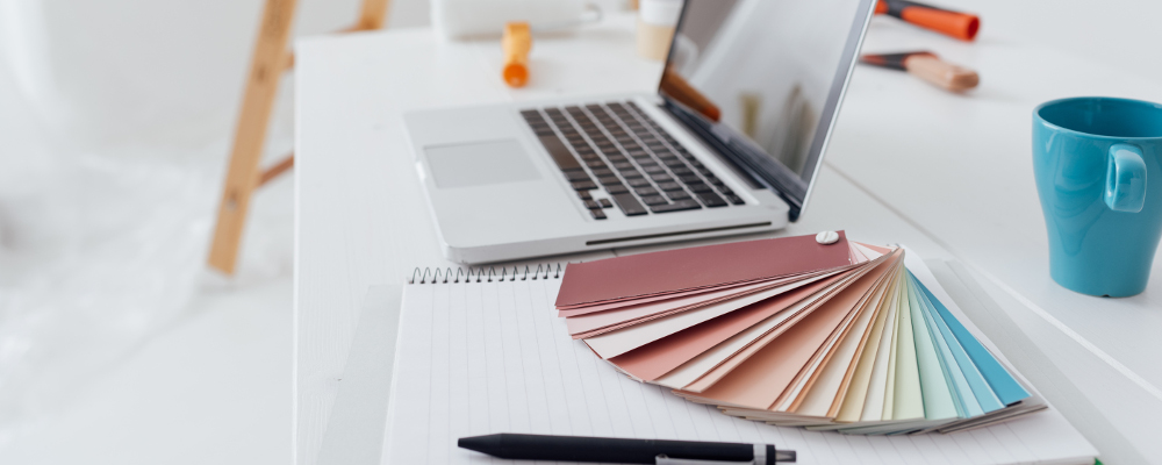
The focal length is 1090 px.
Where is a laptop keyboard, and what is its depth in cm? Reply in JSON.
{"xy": [625, 161], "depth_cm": 80.2}
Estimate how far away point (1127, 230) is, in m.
0.611
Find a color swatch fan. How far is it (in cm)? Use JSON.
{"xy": [794, 336], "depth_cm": 55.2}
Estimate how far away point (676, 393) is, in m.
0.535
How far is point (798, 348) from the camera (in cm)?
54.3
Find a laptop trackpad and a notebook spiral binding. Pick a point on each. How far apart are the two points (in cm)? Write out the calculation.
Laptop trackpad: pixel (480, 164), depth ≈ 80.3 cm
Notebook spiral binding: pixel (485, 274), depth ≈ 65.4 cm
Difference across the image ≈ 7.8 cm
Depth difference = 80.3 − 65.4 = 14.9 cm
Total distance = √(difference across the image² + depth difference²) = √(7.8² + 14.9²) = 16.8 cm
